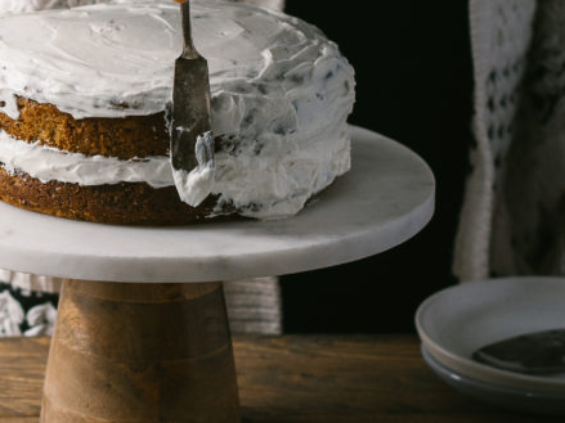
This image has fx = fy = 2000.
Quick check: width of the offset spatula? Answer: 0.02 metres
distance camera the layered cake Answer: 1.00 metres
